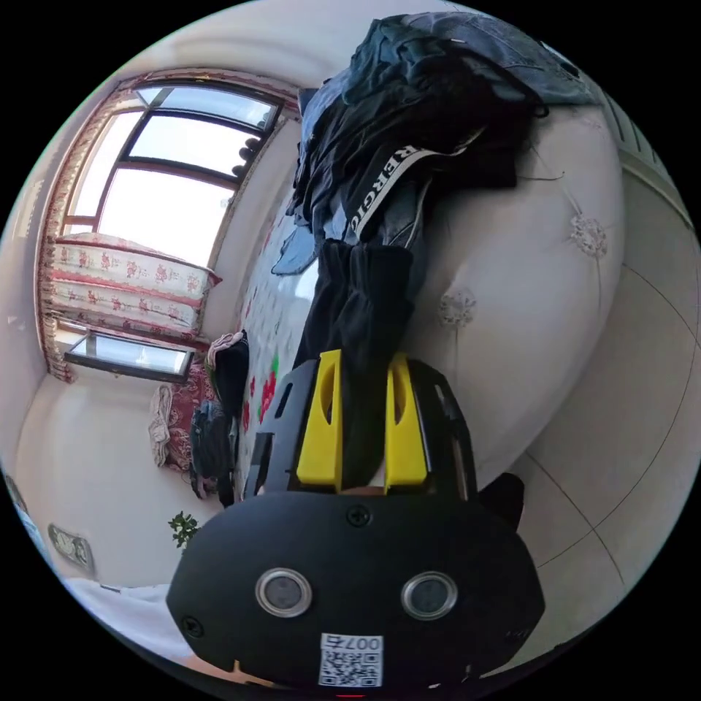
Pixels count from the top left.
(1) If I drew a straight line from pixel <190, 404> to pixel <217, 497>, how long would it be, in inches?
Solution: Approximately 34.7 in.
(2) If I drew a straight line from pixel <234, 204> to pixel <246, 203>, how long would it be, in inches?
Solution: Approximately 4.3 in.
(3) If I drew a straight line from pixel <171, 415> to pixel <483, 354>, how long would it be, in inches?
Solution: Approximately 83.0 in.
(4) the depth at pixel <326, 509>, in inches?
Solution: That's 1.8 in.
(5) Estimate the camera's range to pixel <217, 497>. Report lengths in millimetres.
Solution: That's 1323 mm.
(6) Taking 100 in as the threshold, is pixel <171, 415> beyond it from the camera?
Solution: no
